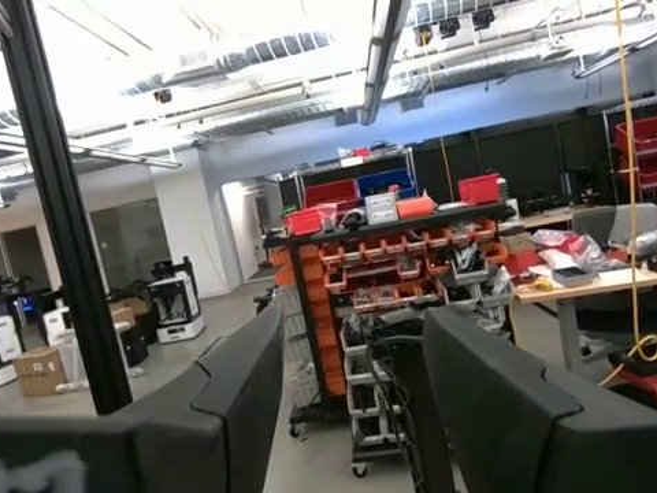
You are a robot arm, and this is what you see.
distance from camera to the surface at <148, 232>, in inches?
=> about 210.4 in
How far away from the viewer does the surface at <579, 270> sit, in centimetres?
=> about 215.6 cm
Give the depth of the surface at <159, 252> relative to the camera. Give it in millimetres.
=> about 5354 mm
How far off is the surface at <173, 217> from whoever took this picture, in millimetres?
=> about 5338 mm
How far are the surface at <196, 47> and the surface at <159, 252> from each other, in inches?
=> about 105.0 in
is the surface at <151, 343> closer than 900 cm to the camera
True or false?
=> true
